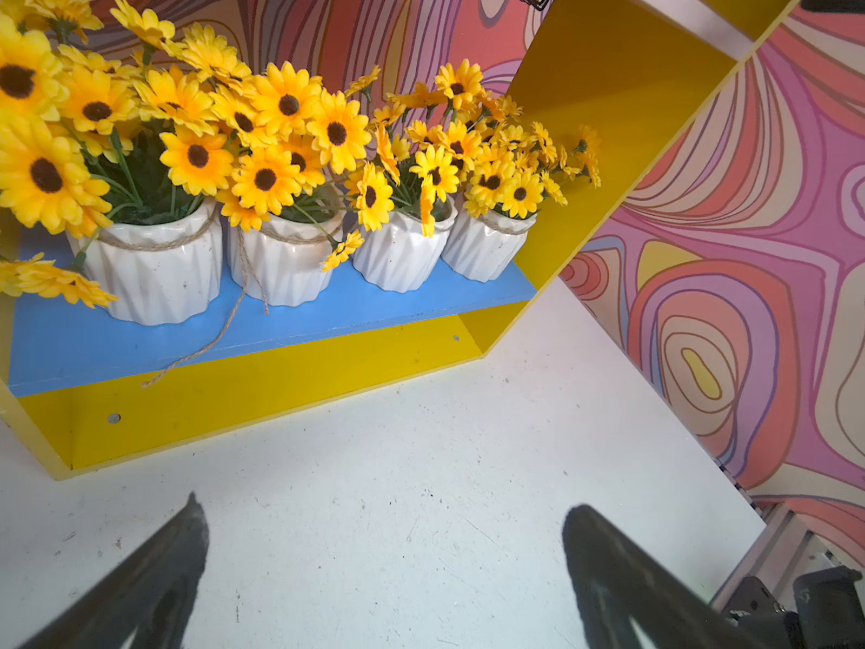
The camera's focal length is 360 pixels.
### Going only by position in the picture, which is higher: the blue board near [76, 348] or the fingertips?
The blue board near [76, 348]

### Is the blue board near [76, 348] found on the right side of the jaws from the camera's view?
Nope

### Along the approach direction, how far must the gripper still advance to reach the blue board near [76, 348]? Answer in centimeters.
13.9

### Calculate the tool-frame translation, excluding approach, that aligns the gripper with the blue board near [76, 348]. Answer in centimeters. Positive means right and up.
(-19.9, -3.3)

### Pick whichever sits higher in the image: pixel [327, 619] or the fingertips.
The fingertips

